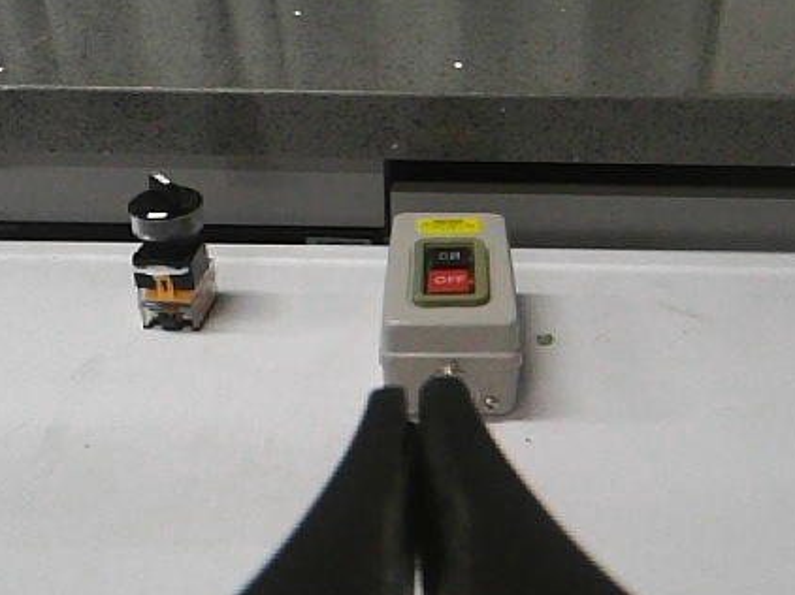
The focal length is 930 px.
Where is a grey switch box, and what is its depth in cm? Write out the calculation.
Location: (449, 311)
Edge pixels: (383, 314), (517, 314)
Span in pixels = 517 − 383 = 134 px
Actual span ≈ 5.5 cm
Distance from the camera = focal length × actual span ÷ span in pixels = 930 × 5.5 ÷ 134 = 38.2 cm
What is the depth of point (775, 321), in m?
0.464
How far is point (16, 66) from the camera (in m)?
0.532
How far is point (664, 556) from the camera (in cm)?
33.1
